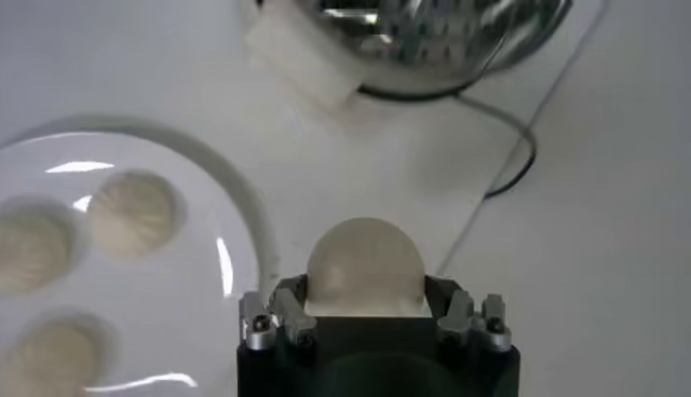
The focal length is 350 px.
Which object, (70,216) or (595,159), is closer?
(70,216)

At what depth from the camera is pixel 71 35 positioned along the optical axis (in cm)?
38.4

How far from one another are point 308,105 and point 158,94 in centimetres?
18.1

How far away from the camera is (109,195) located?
15.65 inches

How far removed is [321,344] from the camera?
14.0cm

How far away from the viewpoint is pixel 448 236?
554 millimetres

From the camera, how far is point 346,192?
50.2 cm

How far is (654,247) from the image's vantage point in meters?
0.443

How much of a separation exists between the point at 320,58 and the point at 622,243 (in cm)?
42.6

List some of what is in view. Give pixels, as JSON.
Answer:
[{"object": "black cord", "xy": [532, 151]}]

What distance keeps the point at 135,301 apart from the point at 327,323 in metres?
0.366

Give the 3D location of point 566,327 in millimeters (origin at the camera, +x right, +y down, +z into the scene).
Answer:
(267, 157, 432)

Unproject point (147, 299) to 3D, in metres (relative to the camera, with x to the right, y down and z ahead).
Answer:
(-0.243, 0.120, 0.422)

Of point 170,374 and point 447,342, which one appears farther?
point 170,374

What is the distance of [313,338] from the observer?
14.1 cm

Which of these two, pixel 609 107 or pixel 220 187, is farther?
pixel 609 107

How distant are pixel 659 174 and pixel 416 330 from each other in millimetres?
460

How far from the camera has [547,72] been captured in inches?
21.42
